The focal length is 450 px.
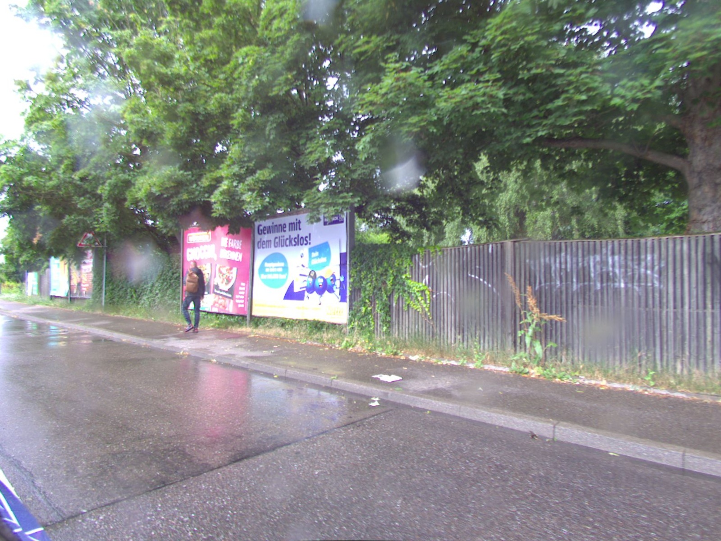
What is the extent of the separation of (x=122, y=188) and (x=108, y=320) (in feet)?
15.0

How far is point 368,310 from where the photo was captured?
940cm

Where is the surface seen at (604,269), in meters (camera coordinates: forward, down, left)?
(6.55, -0.01, -3.53)

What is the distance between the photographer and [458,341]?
802 cm

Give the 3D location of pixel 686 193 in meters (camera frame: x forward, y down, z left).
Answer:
(7.85, -1.29, -5.63)

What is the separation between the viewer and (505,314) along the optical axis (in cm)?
752

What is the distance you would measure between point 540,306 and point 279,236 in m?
6.75

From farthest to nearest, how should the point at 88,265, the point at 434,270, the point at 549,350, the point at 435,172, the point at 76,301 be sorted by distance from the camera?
the point at 76,301
the point at 88,265
the point at 434,270
the point at 435,172
the point at 549,350

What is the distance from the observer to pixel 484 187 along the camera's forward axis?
29.8 ft

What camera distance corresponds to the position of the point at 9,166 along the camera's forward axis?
52.3 feet

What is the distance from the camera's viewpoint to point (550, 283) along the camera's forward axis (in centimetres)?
702

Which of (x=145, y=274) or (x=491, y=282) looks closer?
(x=491, y=282)

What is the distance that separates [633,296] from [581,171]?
3446 millimetres

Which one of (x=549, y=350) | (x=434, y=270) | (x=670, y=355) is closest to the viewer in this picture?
(x=670, y=355)

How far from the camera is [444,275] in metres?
8.31

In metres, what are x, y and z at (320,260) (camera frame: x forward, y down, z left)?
(10.35, -0.22, 0.93)

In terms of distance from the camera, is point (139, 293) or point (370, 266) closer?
point (370, 266)

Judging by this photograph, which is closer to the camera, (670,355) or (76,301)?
(670,355)

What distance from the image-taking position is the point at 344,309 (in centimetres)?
975

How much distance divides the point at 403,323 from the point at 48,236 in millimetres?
14746

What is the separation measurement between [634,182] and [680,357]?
3.20 meters

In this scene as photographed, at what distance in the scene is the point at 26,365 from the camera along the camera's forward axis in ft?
25.7

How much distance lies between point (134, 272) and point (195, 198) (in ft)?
31.0
